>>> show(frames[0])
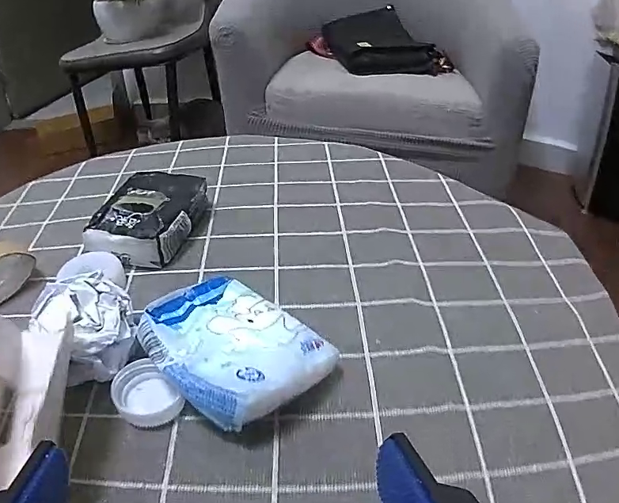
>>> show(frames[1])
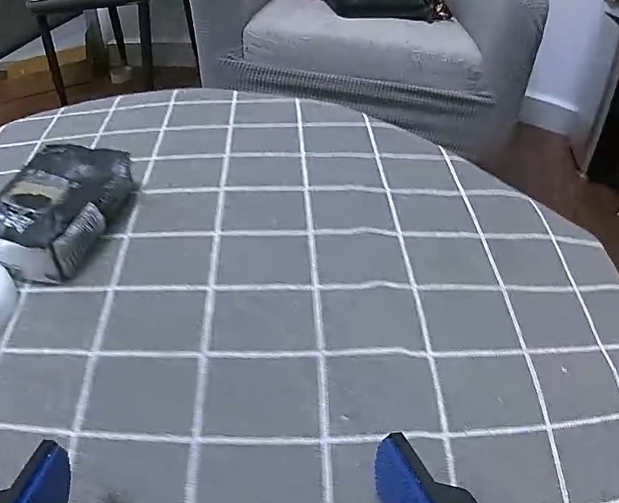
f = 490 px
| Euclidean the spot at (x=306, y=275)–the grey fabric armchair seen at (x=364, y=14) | 95.9 centimeters |
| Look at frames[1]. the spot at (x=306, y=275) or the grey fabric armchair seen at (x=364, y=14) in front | The spot at (x=306, y=275) |
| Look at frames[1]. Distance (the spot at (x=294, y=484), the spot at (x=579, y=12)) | 159.4 centimeters |
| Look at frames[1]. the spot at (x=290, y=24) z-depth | 91.5 centimeters |
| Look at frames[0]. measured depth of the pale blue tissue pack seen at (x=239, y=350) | 18.5 centimeters |
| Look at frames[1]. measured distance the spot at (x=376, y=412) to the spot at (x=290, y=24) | 92.1 centimeters |
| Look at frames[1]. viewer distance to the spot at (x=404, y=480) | 9.9 centimeters |
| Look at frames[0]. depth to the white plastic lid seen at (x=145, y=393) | 18.8 centimeters |
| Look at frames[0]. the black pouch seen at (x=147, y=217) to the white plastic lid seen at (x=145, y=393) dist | 11.2 centimeters |
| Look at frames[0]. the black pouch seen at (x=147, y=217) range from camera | 26.3 centimeters |
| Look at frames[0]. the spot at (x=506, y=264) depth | 27.0 centimeters |
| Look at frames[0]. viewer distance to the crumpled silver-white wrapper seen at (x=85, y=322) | 18.4 centimeters |
